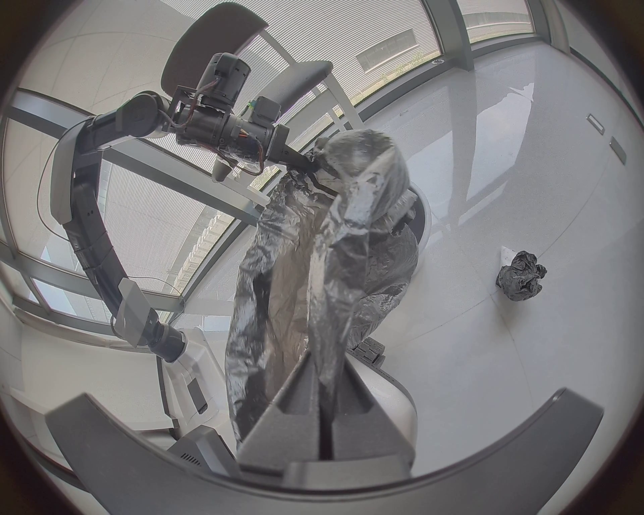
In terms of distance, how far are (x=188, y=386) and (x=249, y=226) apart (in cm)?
92.7

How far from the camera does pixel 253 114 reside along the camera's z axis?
0.609 ft

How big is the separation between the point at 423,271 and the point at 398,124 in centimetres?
65.5

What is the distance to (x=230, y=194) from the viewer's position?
2.741 ft

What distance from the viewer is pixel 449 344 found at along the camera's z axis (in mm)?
363

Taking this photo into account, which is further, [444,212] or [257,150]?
[444,212]

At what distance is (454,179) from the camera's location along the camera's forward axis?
1.462 ft

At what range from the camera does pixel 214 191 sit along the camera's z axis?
73.0 centimetres

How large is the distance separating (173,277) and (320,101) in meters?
1.660

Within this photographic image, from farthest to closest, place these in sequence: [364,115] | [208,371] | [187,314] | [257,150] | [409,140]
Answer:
[187,314] > [364,115] > [409,140] > [208,371] > [257,150]

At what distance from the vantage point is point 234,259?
1.048 m

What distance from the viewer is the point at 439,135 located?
0.498 m

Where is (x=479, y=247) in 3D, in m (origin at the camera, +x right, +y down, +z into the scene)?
(0.433, -0.028, 0.373)

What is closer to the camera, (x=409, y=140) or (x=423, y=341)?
(x=423, y=341)

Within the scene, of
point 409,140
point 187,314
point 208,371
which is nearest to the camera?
point 208,371

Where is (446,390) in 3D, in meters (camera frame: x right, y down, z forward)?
(0.332, 0.352, 0.327)

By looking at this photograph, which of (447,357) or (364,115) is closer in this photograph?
(447,357)

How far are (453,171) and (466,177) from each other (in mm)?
49

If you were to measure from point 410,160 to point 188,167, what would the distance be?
96.2 cm

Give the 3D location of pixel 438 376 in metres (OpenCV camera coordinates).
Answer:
(0.313, 0.316, 0.352)

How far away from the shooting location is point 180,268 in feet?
3.859

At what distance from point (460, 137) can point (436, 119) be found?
0.152 meters

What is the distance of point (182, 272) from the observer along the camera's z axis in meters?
1.217
